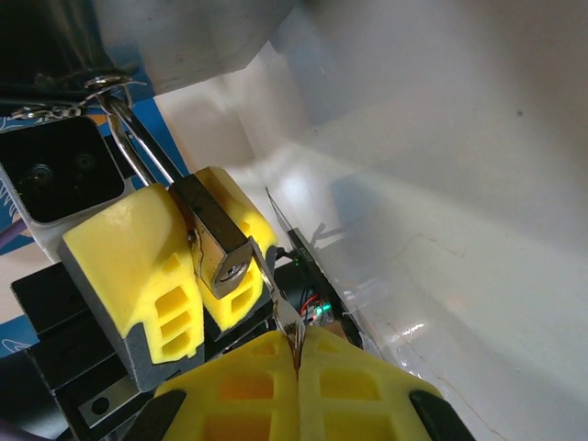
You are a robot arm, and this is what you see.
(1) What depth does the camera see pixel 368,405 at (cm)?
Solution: approximately 6.0 cm
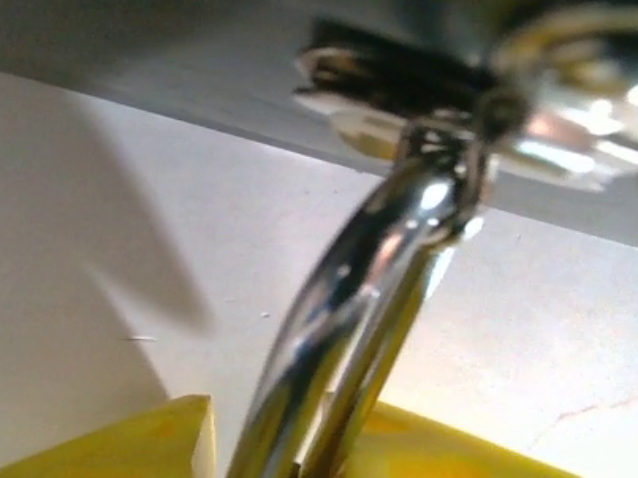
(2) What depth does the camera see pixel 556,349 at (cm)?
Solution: approximately 12.3 cm
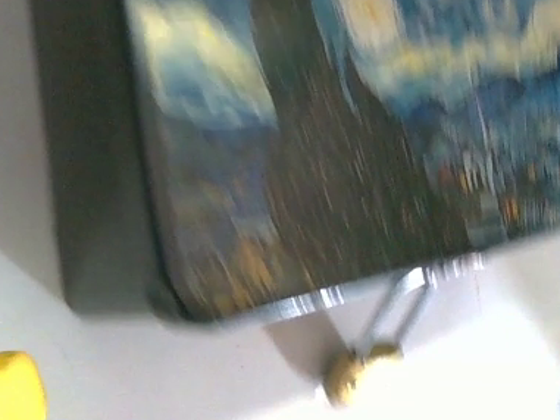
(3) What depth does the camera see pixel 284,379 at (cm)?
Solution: approximately 25.1 cm
